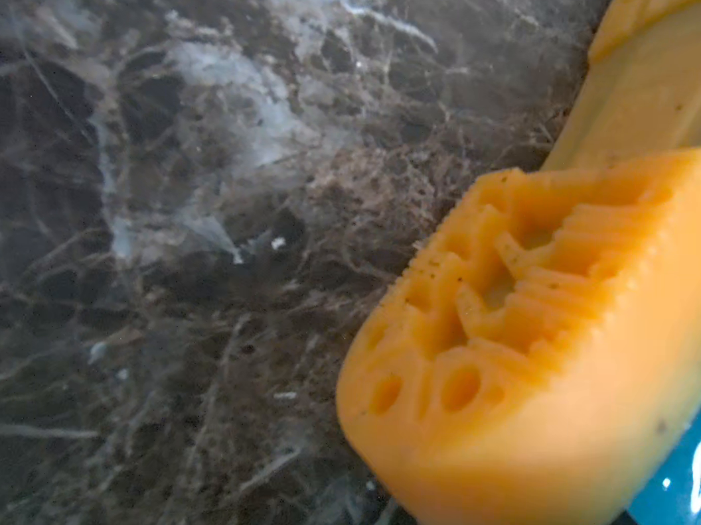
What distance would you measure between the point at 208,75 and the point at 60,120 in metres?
0.030

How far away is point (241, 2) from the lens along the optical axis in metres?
0.112

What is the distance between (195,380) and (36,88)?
0.207ft

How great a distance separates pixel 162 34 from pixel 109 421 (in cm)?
7.7

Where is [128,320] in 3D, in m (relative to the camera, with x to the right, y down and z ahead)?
(-0.044, 0.011, 0.102)

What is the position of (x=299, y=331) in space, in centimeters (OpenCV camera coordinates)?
(-1.1, 1.5, 10.7)

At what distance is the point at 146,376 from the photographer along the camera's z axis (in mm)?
101

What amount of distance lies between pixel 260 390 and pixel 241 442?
0.011 meters

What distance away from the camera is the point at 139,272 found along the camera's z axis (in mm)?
103

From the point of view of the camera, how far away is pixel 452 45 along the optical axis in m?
0.122

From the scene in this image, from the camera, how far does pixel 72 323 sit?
10.0 cm

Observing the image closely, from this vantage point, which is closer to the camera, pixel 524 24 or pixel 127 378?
pixel 127 378

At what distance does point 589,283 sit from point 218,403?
3.13 inches

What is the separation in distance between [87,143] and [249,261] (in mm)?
38

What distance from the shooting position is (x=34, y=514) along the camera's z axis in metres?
0.096

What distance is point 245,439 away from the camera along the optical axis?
103 millimetres

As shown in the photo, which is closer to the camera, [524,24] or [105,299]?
[105,299]

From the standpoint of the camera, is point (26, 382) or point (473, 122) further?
point (473, 122)

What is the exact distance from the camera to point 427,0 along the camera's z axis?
12.2cm

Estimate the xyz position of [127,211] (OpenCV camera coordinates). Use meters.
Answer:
(-0.045, -0.010, 0.104)

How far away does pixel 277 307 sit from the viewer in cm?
10.7
